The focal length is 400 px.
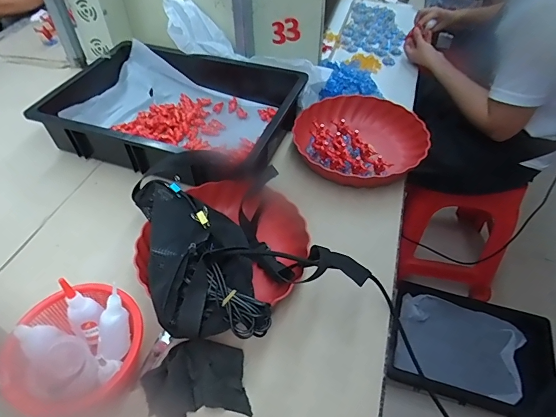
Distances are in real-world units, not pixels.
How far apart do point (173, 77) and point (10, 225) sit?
0.439 metres

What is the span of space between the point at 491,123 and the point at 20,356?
912 mm

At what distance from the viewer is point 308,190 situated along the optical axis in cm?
71.2

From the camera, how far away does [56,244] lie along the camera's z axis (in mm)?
657

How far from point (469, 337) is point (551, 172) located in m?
0.539

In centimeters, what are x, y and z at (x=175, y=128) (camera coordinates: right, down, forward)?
(-20.6, -16.1, 79.6)

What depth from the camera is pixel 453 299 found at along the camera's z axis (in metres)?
1.230

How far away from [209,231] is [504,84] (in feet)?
2.082

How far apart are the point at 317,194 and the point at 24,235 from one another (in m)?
0.515

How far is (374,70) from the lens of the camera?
0.977 m

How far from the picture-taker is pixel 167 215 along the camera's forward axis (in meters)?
0.557

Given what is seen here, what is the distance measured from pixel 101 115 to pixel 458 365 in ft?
3.864

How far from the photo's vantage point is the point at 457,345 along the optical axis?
3.926ft

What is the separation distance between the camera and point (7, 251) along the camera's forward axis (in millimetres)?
665

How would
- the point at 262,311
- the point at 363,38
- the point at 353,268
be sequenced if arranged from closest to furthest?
the point at 262,311 → the point at 353,268 → the point at 363,38

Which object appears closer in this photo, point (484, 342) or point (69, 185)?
point (69, 185)

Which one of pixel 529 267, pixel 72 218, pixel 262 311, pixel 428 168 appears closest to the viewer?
pixel 262 311

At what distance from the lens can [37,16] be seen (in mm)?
1157

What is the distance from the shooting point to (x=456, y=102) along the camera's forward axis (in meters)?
0.903

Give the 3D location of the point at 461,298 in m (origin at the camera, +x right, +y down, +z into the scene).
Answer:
(0.568, 0.277, 1.221)

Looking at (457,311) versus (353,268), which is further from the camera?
(457,311)

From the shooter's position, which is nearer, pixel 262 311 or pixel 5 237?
pixel 262 311

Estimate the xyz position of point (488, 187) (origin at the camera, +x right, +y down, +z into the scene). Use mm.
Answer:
(524, -52, 982)
